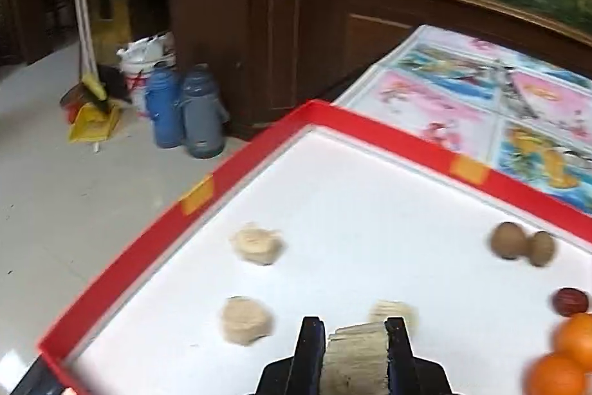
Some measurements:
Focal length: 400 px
To grasp the beige chunk near (x=244, y=317), the gripper must open about 0.9 inches.
